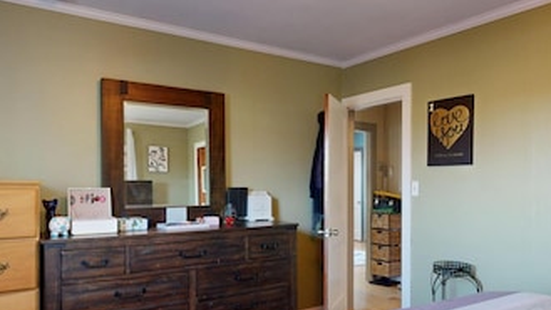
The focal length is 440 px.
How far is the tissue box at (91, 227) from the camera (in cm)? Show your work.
Endpoints: (70, 227), (118, 225)
Actual span ~ 29.0 cm
Apparent span = sqrt((118 - 70)**2 + (227 - 225)**2) = 48 px
Distance = focal length * actual span / apparent span = 440 * 29.0 / 48 = 265.8 cm
